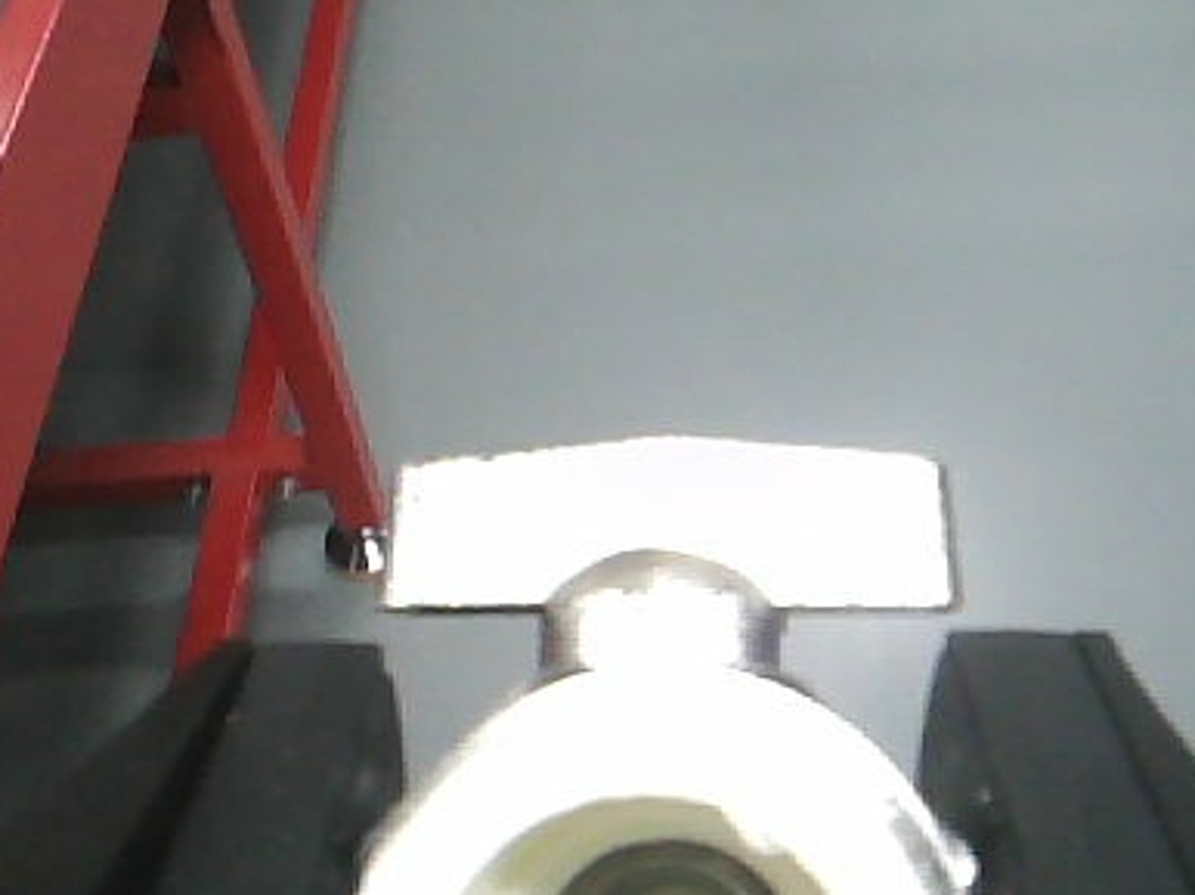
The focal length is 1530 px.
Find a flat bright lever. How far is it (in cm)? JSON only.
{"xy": [673, 521], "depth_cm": 23.5}
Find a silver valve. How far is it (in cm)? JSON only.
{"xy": [657, 846], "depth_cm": 11.6}
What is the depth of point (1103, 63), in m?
1.88
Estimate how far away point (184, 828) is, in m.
0.10
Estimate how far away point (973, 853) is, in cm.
10.7
